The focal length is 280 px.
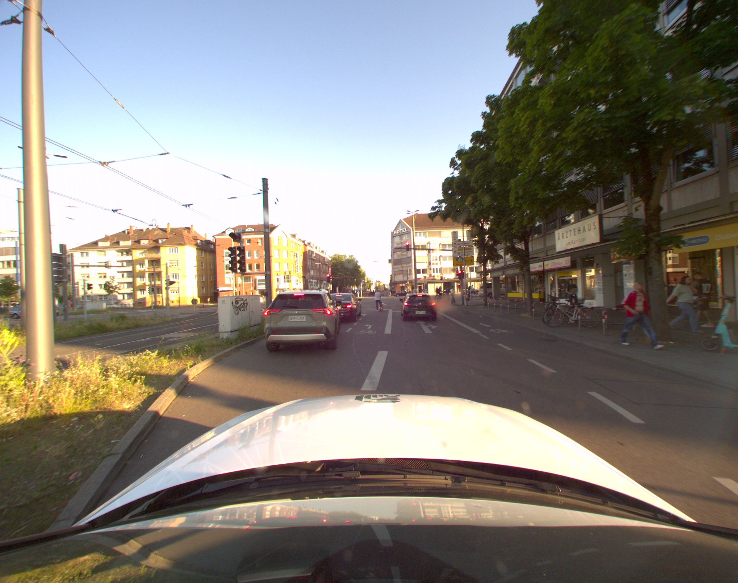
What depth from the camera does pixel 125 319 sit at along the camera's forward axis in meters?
18.2

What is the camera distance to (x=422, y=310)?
13.8 meters

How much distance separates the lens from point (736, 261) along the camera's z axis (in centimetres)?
903

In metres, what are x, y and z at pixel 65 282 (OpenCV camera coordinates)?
(-28.72, -0.69, 25.69)

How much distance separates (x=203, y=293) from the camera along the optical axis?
75.1 meters

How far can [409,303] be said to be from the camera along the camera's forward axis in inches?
553

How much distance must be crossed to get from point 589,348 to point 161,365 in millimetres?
10067

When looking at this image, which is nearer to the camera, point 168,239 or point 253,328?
point 253,328

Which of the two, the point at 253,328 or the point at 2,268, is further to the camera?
the point at 2,268

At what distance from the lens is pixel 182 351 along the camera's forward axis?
7.86m

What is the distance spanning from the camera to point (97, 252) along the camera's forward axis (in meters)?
70.3

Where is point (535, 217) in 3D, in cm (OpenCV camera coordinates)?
(622, -276, 1068)

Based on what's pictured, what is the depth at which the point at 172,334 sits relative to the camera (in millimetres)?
12067

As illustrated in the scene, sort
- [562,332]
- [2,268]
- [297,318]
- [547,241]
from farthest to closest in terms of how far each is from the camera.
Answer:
1. [2,268]
2. [547,241]
3. [562,332]
4. [297,318]

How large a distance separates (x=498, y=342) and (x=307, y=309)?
18.5 ft

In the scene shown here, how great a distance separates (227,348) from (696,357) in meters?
10.9

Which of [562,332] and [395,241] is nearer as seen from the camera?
[562,332]

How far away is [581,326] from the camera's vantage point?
10103 mm

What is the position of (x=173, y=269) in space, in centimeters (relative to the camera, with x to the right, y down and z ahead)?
(-4936, -503, 6801)

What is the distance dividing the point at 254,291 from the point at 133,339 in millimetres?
62202

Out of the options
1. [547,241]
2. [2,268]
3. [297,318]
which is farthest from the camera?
[2,268]

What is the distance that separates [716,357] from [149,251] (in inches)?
3622

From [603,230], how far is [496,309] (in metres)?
7.63
